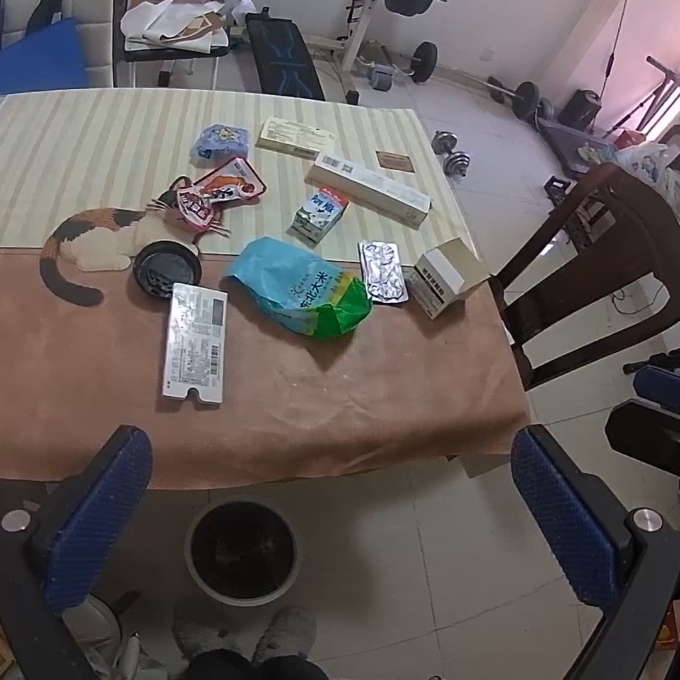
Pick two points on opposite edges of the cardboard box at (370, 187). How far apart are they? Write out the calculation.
Physical span ≈ 21.3 cm
Edge pixels: (315, 162), (427, 213)
Span in the image = √((427 − 315)² + (213 − 162)²) = 123 px
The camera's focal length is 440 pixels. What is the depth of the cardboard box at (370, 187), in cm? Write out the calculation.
Depth = focal length × physical span / span in the image = 440 × 21.3 / 123 = 76.2 cm
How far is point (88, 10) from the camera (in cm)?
86.9
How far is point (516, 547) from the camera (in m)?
1.23
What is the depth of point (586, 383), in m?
1.72
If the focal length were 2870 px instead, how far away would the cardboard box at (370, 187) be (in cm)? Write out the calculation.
Depth = focal length × physical span / span in the image = 2870 × 21.3 / 123 = 497.0 cm
